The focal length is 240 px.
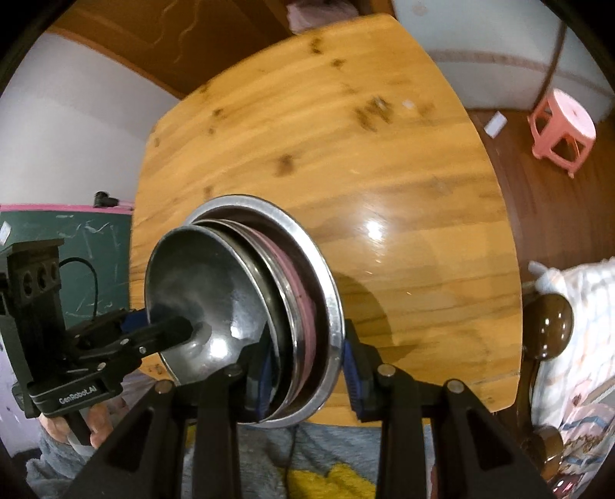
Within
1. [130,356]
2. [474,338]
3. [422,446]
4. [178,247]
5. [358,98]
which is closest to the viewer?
[422,446]

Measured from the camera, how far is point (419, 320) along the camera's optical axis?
0.194 m

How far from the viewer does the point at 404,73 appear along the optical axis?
8.39 inches

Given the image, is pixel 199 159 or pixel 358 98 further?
pixel 199 159

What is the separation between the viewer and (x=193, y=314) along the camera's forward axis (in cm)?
14.1

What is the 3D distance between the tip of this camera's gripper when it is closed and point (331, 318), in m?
0.031

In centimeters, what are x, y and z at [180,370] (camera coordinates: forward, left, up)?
(13.0, 8.6, -7.2)

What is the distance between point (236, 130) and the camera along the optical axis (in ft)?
1.017

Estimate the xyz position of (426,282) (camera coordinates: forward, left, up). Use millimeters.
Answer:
(195, -107, -17)

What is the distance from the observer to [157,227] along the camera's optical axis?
0.368 m

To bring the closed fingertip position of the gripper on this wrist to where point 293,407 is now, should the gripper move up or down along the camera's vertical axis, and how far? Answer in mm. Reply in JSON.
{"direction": "down", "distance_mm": 39}

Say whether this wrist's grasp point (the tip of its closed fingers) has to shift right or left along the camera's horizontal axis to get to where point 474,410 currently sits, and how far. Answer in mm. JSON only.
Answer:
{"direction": "right", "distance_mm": 52}

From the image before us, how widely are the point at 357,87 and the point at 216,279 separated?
0.287 m

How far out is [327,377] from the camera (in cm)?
10.4

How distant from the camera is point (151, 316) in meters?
0.131

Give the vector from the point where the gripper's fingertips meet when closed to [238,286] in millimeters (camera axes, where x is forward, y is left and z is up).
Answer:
(11, 44, 23)

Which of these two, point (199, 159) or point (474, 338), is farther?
point (199, 159)

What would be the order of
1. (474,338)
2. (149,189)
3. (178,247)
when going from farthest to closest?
(149,189), (474,338), (178,247)

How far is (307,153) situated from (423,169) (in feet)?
0.435

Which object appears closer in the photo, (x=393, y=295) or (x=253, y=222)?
(x=253, y=222)

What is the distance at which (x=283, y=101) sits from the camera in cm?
28.2

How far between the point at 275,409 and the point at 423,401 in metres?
0.066

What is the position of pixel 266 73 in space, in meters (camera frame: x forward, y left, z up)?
(0.307, 0.073, 0.336)

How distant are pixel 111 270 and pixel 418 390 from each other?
825 mm

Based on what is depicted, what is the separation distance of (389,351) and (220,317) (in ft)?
0.505

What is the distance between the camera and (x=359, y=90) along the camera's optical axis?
0.236 metres

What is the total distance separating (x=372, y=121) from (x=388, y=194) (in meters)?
0.096
